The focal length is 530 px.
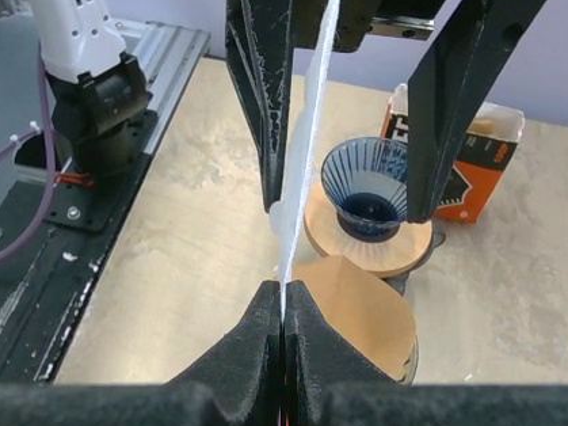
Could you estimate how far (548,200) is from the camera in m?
0.674

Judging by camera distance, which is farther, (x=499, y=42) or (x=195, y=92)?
(x=195, y=92)

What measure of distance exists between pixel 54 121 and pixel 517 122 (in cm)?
47.5

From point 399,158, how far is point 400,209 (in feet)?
0.155

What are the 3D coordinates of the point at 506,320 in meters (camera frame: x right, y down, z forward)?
(0.234, 0.113, 0.552)

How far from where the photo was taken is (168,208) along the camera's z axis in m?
0.604

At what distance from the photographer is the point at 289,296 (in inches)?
5.00

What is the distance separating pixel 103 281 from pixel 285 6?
431 mm

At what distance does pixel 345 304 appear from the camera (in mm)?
361

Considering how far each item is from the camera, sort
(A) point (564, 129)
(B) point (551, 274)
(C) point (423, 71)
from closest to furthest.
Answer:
(C) point (423, 71)
(B) point (551, 274)
(A) point (564, 129)

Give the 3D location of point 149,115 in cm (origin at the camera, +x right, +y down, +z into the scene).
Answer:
(-17.2, -12.4, 68.7)

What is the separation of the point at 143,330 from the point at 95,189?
0.182 m

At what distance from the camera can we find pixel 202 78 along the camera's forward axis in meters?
0.762

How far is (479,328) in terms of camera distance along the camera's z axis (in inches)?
21.36

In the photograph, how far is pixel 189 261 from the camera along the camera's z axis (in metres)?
0.561

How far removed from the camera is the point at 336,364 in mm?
86

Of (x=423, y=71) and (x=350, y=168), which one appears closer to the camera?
(x=423, y=71)

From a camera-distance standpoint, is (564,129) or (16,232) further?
(564,129)

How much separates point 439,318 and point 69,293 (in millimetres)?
374

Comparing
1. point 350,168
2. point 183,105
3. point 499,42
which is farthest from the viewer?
point 183,105

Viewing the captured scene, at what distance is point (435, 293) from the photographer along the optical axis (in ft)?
1.854

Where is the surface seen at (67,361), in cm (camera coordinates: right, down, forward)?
(-19.8, 13.5, 47.9)

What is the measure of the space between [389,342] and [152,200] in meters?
0.365
